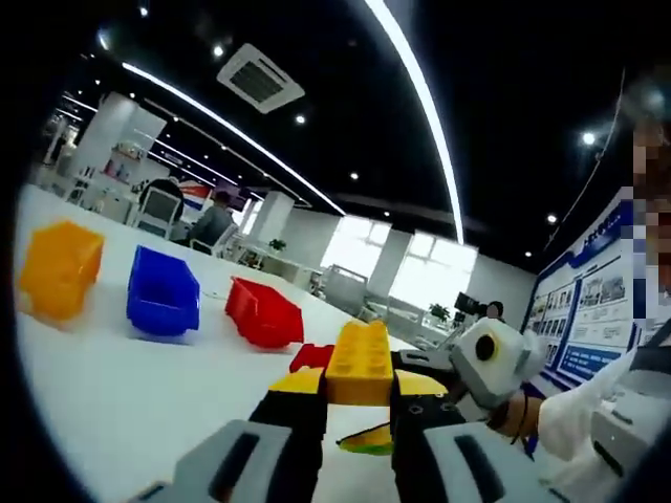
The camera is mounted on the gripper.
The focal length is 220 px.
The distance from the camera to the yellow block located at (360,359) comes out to 0.4ft.
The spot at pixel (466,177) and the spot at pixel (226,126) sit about 12.8ft from each other.
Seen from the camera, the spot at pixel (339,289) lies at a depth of 7.7ft.
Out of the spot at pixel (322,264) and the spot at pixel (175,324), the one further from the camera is the spot at pixel (322,264).
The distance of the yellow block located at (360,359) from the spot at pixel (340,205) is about 18.1ft.
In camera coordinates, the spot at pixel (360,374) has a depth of 0.3ft.
